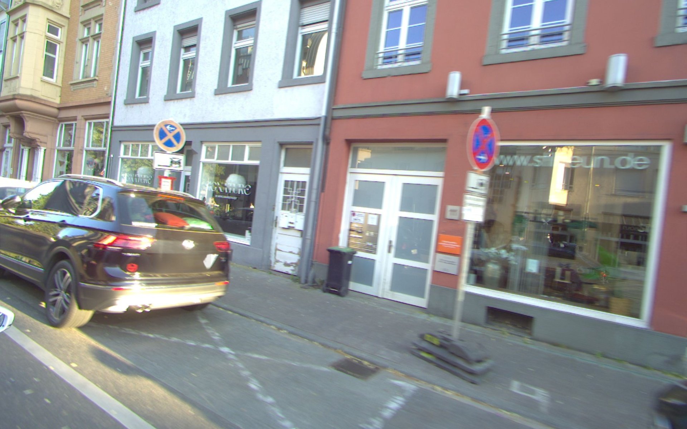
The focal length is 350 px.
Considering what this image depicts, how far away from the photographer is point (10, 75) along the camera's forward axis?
15010 mm

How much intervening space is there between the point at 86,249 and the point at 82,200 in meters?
0.84

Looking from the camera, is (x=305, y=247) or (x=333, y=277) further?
(x=305, y=247)

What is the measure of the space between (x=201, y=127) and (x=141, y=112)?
10.9 ft

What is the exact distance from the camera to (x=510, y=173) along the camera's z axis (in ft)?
28.1

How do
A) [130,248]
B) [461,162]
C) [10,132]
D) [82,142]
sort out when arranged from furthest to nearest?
1. [10,132]
2. [82,142]
3. [461,162]
4. [130,248]

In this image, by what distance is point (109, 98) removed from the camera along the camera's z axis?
12.5m

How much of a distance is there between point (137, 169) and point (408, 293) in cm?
1127

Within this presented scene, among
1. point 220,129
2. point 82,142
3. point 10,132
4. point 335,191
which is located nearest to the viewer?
point 335,191

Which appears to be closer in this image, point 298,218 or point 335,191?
point 335,191

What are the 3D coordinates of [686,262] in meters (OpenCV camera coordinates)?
(4.50, 0.49, 4.66)

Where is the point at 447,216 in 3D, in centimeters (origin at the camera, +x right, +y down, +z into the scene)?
(183, -13, 630)

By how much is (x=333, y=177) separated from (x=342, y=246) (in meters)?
1.47

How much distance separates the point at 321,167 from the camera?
7.71 m

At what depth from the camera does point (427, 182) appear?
271 inches

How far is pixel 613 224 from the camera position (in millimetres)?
8904

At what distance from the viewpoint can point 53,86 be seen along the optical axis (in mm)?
14589

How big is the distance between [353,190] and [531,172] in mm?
3448

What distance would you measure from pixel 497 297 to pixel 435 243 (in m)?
1.44

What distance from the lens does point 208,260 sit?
436cm

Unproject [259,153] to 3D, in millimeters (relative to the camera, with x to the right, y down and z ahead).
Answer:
(-2164, -1728, 8975)

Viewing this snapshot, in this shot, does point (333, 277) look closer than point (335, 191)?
Yes

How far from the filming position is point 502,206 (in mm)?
10122
